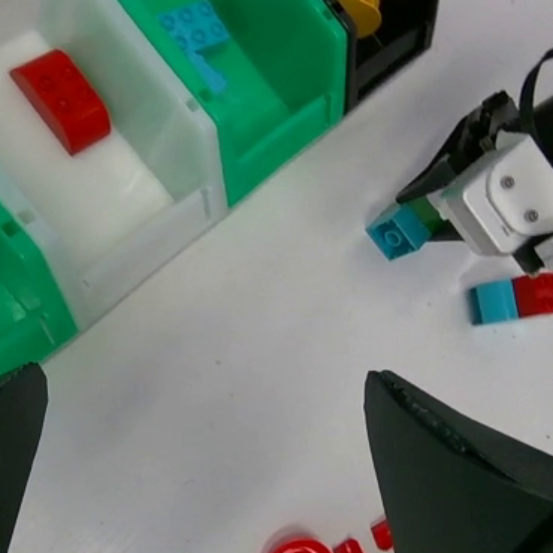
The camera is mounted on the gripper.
Operator: Suppose an object were set at the exact midpoint of the blue brick at (193, 30) and the red brick at (62, 100). Would it show up right of the blue brick at (193, 30) in the image?
Robot: no
Operator: Which way should the wrist shift in the image, left or right, to go from hovering above the blue brick at (193, 30) to hovering above the red brick at (62, 100)?
Robot: left
